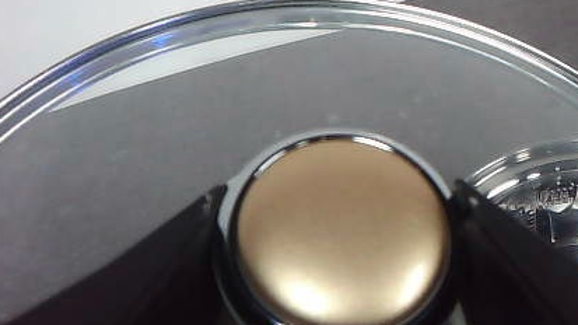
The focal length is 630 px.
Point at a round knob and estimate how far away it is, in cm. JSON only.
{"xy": [343, 234], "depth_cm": 10.3}
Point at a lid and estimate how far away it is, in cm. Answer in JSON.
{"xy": [339, 115], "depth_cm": 73.6}
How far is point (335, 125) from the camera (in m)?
0.721
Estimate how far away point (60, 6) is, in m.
0.780
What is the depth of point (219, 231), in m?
0.110
